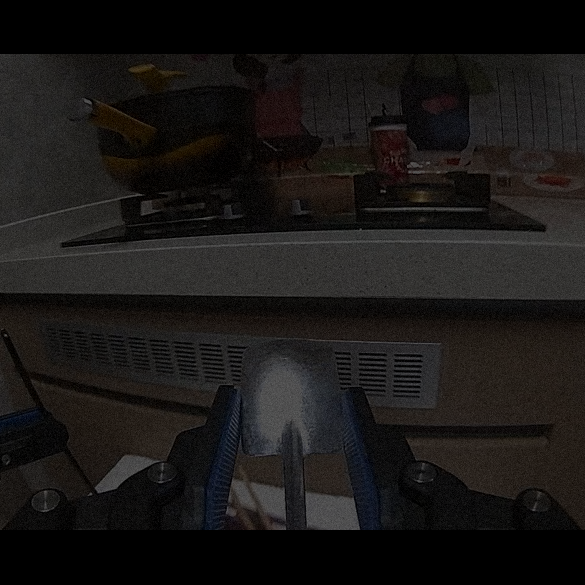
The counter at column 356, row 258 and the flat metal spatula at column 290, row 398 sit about two hundred thirty-nine millimetres from each other.
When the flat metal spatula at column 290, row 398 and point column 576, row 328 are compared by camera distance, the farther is point column 576, row 328.
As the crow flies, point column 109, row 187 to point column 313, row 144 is five hundred fifty-eight millimetres.
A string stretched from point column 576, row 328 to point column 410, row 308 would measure one hundred eighty-three millimetres.
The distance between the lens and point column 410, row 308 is three hundred seventy-five millimetres.
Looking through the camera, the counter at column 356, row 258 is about three hundred fifty millimetres away.
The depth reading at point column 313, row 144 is eight hundred ninety-five millimetres.
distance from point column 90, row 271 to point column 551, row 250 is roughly five hundred three millimetres
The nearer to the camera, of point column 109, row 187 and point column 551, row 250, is point column 551, row 250.
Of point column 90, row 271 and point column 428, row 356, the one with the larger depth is point column 90, row 271.
